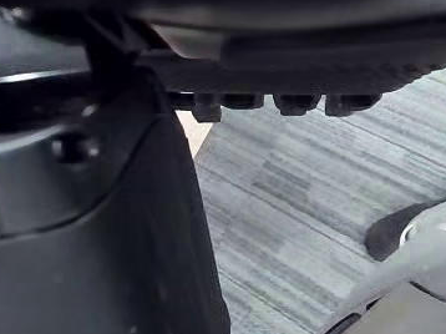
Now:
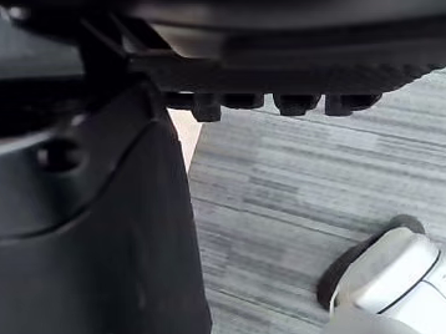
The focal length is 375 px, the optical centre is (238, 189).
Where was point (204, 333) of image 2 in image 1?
on the gripper
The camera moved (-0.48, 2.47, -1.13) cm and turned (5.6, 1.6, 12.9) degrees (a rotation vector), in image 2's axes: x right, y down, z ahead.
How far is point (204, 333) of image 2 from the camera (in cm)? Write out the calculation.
In image 1: it moves with the camera, so can't triangulate
Depth ≈ 9.2 cm
